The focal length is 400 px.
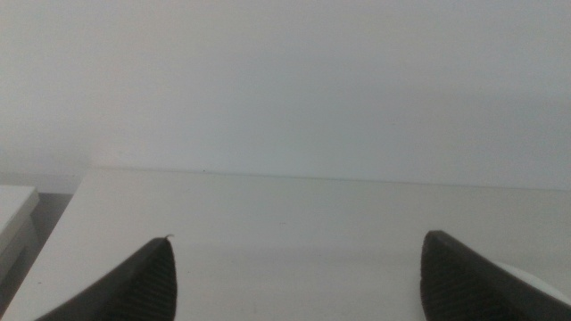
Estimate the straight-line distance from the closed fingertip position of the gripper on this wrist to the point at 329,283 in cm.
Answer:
39.3

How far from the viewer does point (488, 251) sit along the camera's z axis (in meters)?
0.581

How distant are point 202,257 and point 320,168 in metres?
0.257

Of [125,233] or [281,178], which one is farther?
[281,178]

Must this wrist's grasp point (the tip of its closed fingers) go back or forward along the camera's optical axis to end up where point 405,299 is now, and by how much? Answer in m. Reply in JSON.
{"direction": "forward", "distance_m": 0.363}

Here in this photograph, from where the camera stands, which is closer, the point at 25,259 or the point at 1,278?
the point at 1,278

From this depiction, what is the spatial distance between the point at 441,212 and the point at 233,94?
37.5cm

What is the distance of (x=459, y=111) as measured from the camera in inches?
25.24

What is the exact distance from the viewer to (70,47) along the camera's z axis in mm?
538

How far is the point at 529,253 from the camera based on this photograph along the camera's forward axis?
588 millimetres

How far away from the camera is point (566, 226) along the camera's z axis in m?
0.661

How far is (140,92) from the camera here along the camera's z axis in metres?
0.578

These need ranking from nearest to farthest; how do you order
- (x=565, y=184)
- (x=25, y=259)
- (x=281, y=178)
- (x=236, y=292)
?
(x=236, y=292)
(x=25, y=259)
(x=281, y=178)
(x=565, y=184)

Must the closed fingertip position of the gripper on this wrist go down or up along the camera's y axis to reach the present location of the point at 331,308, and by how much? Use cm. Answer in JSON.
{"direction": "down", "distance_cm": 13.6}

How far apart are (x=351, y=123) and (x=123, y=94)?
0.339 metres

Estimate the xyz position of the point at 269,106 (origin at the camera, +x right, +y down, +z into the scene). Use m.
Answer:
(-0.023, -0.081, 0.604)

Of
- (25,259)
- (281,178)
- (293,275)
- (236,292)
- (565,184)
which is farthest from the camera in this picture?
(565,184)

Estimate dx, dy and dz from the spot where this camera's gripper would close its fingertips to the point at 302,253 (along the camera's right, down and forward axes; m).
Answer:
(0.018, 0.091, 0.411)

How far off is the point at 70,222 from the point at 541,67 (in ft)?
2.343

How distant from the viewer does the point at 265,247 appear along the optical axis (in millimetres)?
533

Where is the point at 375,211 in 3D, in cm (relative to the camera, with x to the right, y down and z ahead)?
(14.0, 8.0, 62.9)

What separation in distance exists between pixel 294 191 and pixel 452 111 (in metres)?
0.280

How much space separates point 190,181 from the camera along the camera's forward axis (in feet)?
2.114

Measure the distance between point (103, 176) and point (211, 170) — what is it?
0.542 feet

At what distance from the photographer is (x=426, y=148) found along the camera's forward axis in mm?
671

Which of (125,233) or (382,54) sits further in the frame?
(382,54)

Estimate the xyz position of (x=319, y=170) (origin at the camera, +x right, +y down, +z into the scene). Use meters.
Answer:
(0.058, 0.017, 0.675)
